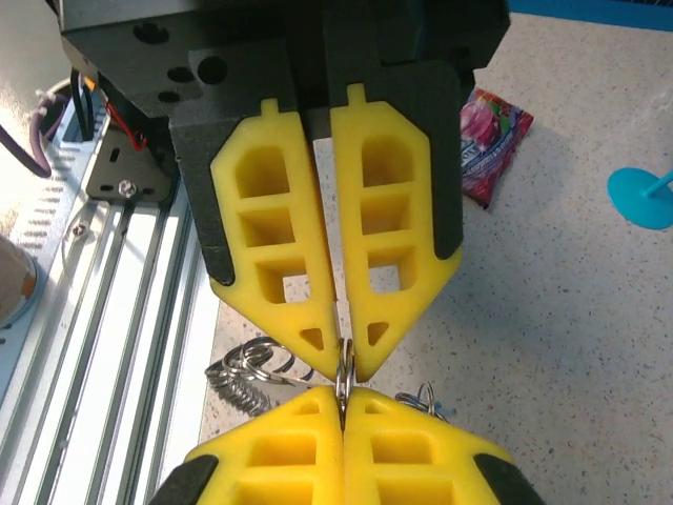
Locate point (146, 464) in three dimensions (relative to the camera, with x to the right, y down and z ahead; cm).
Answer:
(-12.8, 13.9, 27.2)

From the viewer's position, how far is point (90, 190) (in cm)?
34.5

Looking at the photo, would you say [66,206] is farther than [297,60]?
Yes

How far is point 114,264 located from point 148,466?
0.154 m

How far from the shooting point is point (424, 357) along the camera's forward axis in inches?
12.68

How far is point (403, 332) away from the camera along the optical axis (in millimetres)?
95

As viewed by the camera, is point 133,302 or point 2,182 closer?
point 133,302

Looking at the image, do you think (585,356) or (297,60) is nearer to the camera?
(297,60)

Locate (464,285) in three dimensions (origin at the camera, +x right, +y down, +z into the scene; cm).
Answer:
(10.8, 2.5, 35.4)

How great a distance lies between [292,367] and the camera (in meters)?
0.305

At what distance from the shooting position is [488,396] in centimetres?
31.4

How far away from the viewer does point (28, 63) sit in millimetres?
415

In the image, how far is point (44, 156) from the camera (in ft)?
1.115

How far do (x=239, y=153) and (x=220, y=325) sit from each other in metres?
0.252

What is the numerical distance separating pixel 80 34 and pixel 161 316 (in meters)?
0.268

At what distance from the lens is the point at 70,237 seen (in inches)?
13.11

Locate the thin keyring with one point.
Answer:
(345, 367)

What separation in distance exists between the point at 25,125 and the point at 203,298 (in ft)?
0.813
